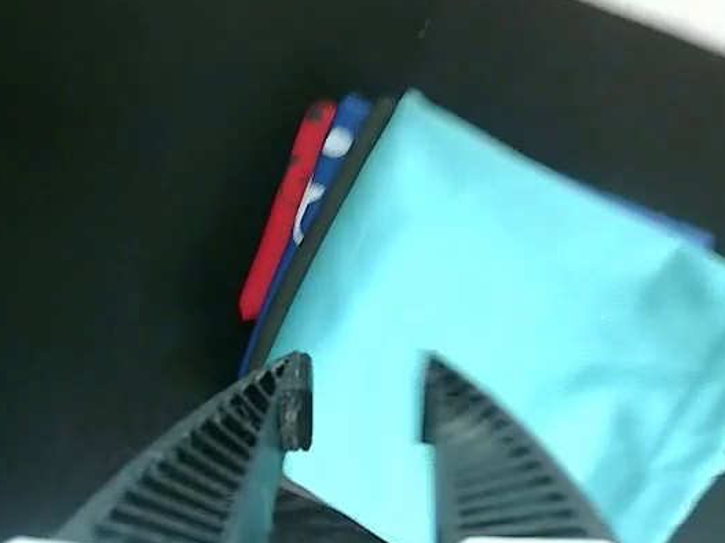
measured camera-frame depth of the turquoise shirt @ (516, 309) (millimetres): 221
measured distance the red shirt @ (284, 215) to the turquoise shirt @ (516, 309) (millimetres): 115
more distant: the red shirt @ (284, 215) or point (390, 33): point (390, 33)
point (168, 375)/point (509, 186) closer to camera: point (509, 186)
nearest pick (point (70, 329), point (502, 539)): point (502, 539)
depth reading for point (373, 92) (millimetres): 325
